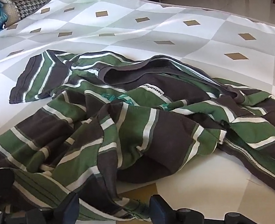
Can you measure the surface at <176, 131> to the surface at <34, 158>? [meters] 0.155 meters
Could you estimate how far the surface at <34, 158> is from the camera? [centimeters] 22.8 centimeters
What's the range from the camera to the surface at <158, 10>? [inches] 31.3 inches
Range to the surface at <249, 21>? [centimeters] 66.1 centimeters
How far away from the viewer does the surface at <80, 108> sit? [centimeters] 28.5 centimeters
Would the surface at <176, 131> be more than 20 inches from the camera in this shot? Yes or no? No
